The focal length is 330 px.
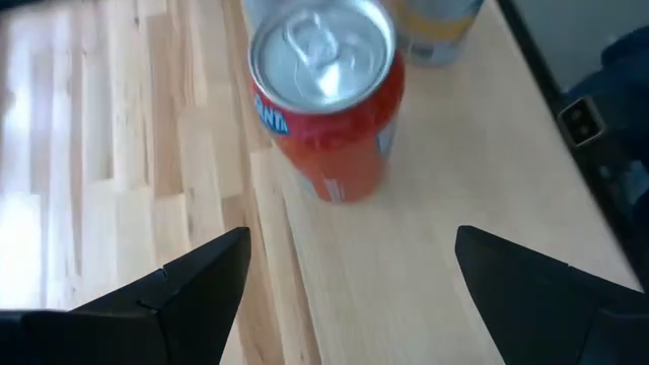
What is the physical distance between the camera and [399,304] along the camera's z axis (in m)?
0.206

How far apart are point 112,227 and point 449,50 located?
414 mm

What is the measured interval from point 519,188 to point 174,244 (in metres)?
0.356

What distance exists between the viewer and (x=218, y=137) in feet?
1.372

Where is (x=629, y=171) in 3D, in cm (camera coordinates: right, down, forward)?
(30.4, -1.3, 32.6)

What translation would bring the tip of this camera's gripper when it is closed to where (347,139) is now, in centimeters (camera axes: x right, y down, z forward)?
(-0.2, -3.7, 1.9)

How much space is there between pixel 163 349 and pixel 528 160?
23.9 cm

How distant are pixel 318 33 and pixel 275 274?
291mm

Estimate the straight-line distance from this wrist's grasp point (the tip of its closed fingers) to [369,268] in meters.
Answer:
0.111

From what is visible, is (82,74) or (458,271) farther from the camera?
(82,74)

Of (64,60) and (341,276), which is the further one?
(64,60)

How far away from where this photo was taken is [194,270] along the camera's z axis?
73 millimetres

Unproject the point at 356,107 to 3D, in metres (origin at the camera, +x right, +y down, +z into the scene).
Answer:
(0.011, -0.027, 0.117)

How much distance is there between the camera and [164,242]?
0.386 metres

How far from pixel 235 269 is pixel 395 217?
14.8 centimetres

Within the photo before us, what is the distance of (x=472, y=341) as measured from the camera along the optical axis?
0.641ft

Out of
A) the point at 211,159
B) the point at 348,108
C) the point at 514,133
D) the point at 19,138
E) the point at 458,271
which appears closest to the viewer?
the point at 348,108

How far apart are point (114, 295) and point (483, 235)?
9.3 cm

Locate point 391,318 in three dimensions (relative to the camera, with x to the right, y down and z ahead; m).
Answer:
(0.041, 0.083, 0.204)

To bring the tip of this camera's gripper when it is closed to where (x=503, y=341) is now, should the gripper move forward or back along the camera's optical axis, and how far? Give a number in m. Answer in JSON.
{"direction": "back", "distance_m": 0.026}

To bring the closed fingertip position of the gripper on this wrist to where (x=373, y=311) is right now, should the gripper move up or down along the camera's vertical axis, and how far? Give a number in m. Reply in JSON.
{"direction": "down", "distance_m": 0.061}

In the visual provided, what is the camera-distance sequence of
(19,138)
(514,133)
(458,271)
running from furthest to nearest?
(19,138) → (514,133) → (458,271)

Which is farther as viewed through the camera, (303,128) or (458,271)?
(458,271)

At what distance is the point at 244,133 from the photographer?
0.416 m

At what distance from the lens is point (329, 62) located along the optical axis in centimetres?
11.9

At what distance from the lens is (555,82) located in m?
0.394

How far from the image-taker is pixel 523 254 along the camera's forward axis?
3.20 inches
